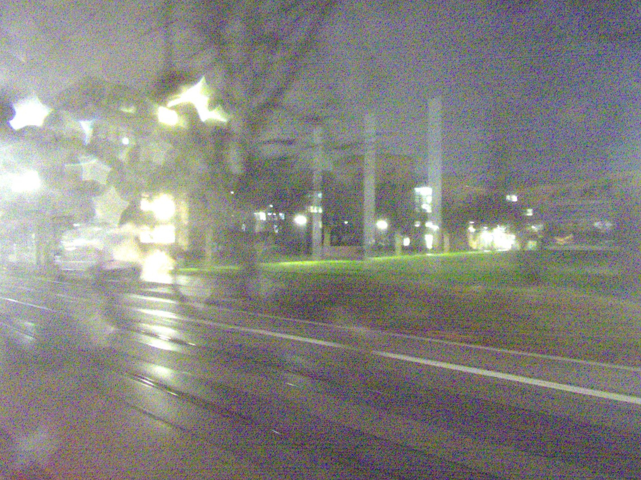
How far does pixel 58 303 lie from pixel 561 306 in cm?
1230

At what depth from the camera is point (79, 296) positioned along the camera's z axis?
13.5 meters

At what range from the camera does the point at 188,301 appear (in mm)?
12799

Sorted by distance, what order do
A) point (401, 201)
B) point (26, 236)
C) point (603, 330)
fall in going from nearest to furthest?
point (603, 330) → point (401, 201) → point (26, 236)

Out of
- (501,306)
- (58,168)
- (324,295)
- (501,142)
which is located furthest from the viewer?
(58,168)

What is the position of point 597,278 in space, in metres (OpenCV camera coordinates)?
(11.00, 1.51, 17.80)

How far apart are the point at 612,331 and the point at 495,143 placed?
23588mm

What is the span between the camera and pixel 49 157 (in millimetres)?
55837

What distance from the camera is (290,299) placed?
1073 cm

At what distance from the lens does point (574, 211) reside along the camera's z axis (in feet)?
46.3

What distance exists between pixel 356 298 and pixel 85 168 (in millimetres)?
50382

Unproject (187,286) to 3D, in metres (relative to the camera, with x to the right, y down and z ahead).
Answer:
(-5.50, 1.85, 17.01)

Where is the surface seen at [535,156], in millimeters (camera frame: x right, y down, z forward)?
(13037, -4922, 26859)

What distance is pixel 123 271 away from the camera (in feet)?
57.2

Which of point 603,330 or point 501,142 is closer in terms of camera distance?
point 603,330

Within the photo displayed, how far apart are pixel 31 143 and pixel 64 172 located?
1330 cm

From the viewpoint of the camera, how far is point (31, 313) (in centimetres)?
950

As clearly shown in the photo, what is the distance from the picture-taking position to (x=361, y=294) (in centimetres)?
967

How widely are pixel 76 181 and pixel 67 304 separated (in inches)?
1832

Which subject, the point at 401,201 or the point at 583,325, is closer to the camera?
the point at 583,325

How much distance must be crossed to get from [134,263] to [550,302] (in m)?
15.8

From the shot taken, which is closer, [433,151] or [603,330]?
[603,330]

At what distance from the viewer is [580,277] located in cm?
1783
